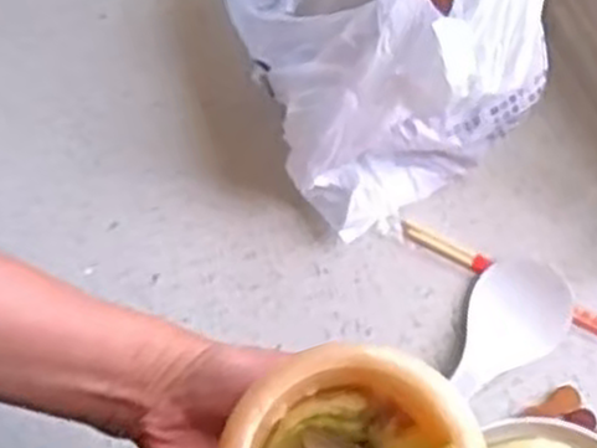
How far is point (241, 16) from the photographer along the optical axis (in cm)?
62.7

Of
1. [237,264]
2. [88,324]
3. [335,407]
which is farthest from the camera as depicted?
[237,264]

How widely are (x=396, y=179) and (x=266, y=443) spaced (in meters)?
0.300

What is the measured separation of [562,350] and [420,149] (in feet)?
0.546

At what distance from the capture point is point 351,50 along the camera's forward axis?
0.597 metres

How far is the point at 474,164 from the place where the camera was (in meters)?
0.657

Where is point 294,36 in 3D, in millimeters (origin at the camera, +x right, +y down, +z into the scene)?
(-2, -120, 614)

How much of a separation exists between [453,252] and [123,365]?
0.289 meters

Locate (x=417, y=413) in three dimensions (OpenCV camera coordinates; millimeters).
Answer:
(46, 72, 372)

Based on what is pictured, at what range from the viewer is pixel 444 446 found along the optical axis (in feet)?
1.202

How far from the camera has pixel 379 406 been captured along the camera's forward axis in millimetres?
402

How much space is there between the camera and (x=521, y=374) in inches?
25.42

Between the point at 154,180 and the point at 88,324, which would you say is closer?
the point at 88,324

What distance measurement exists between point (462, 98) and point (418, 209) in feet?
0.452

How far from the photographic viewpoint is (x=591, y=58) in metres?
0.663

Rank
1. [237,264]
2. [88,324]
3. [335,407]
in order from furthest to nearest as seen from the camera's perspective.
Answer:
[237,264]
[88,324]
[335,407]

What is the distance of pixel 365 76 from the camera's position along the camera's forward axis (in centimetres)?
55.5

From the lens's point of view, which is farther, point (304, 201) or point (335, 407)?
point (304, 201)

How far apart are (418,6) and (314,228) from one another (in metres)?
0.196

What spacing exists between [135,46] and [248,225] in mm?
161

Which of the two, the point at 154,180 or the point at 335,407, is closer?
the point at 335,407

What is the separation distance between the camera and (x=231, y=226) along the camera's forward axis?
26.85 inches

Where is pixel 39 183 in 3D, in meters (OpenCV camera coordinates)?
(-0.182, -0.030, 0.691)
